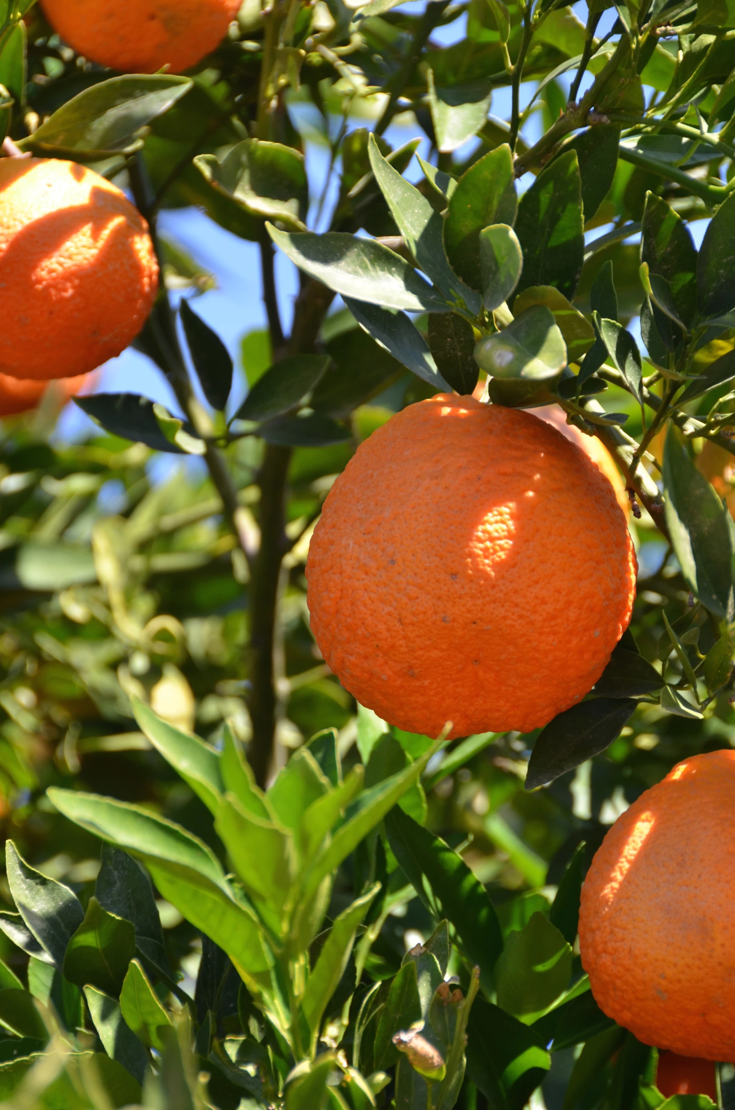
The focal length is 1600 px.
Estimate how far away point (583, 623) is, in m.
0.36
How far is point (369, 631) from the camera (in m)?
0.36
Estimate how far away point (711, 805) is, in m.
0.36
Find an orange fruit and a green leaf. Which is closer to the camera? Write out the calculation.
Orange fruit: pixel (470, 569), depth ≈ 35.1 cm
Green leaf: pixel (448, 889), depth ≈ 40.0 cm
Compare the depths: 35.1 < 40.0
Closer: orange fruit
